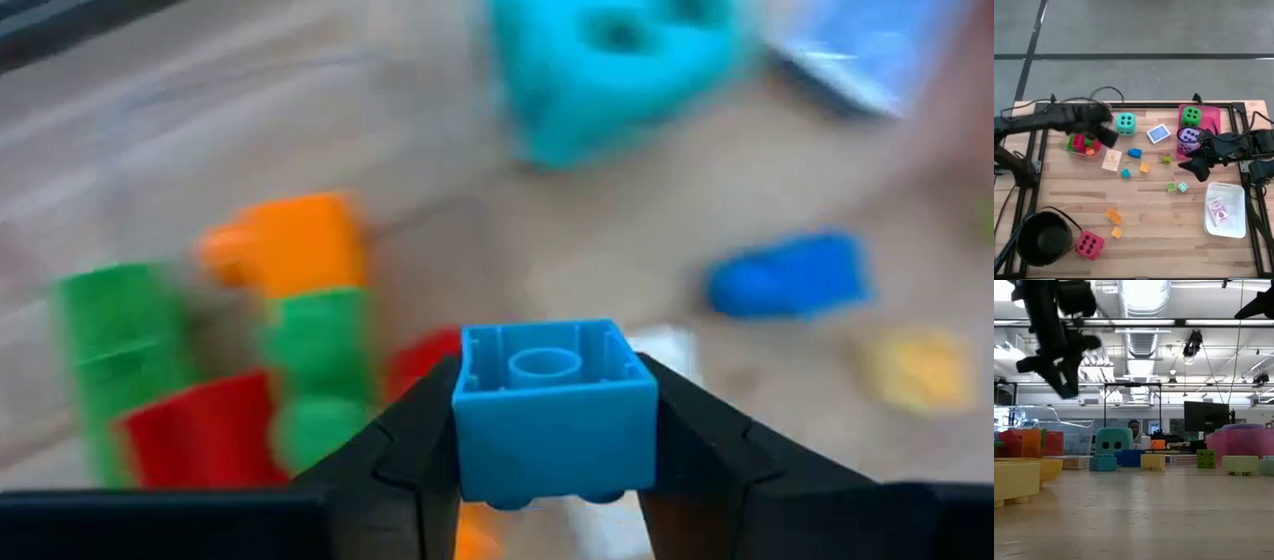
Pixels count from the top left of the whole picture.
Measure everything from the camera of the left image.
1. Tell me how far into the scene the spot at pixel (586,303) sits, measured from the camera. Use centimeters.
around 24.8 cm
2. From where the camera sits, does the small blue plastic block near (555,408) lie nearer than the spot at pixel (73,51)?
yes
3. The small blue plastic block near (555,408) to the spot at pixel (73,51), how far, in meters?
around 0.278 m
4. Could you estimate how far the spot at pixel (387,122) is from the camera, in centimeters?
around 24.4 cm
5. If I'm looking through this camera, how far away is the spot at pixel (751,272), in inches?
around 9.0 in
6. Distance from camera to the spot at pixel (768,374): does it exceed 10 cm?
yes
